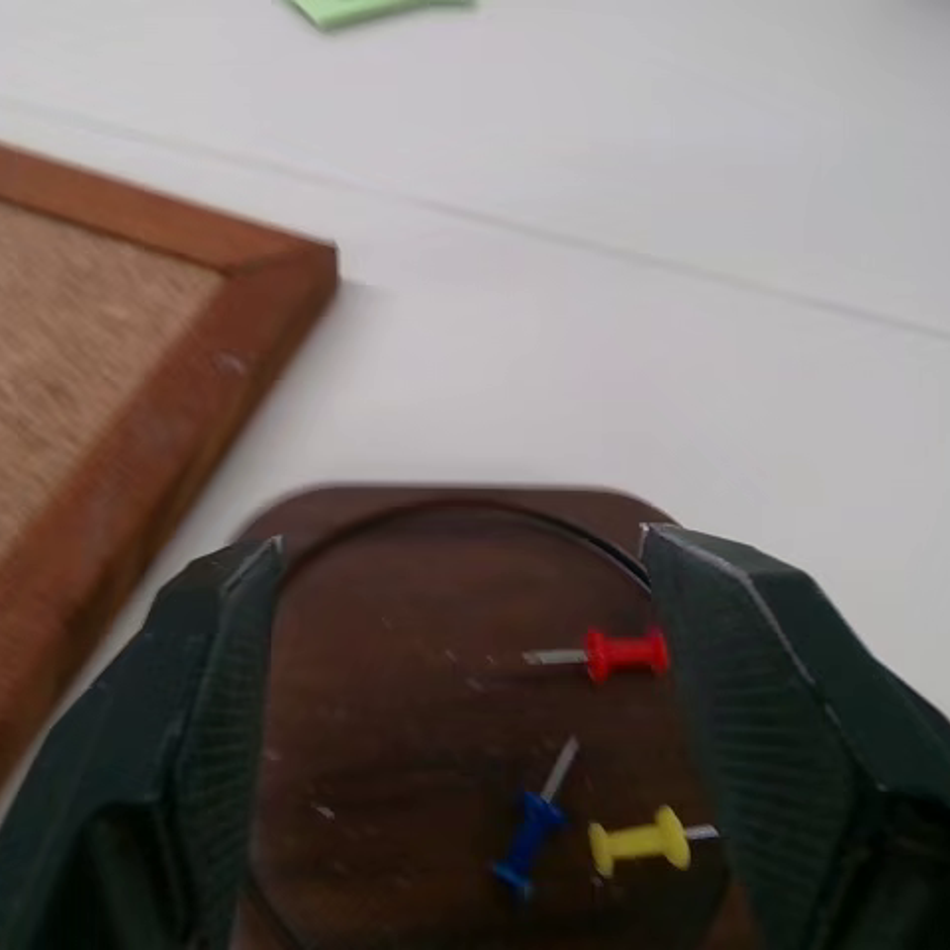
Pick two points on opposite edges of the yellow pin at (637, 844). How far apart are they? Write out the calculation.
Real size: about 1.4 cm
Opposite edges: (593, 852), (684, 837)
Size in pixels = sqrt((684 - 593)^2 + (852 - 837)^2) = 92 px
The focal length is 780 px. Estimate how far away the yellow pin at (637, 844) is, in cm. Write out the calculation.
Depth = focal length * real size / size in pixels = 780 * 1.4 / 92 = 11.9 cm
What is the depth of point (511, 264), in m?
0.216
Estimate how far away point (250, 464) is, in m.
0.176
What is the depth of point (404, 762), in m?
0.128
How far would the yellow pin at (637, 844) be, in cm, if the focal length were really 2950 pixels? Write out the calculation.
Depth = focal length * real size / size in pixels = 2950 * 1.4 / 92 = 44.9 cm
